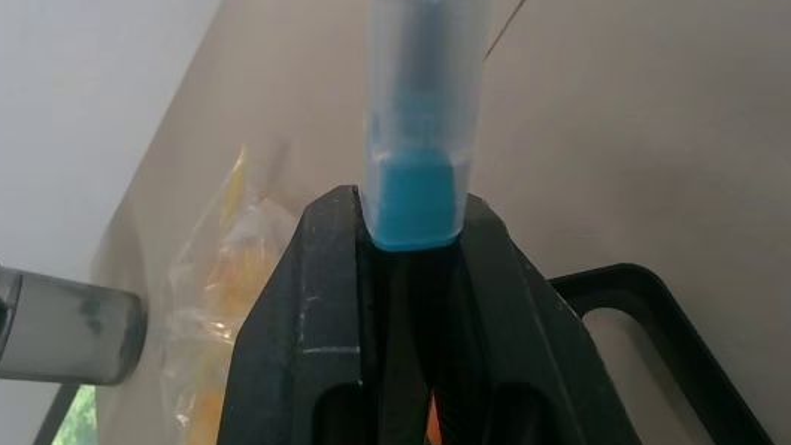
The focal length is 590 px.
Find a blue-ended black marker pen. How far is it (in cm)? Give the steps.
Position in the image: (423, 93)
Edge pixels: (368, 69), (480, 69)
Size in pixels = 480 - 368 = 112 px
Physical size ≈ 1.2 cm
Distance from the camera = focal length * physical size / size in pixels = 590 * 1.2 / 112 = 6.3 cm
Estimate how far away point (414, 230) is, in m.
0.07
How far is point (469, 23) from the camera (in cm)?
6.1
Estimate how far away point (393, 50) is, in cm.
6.2
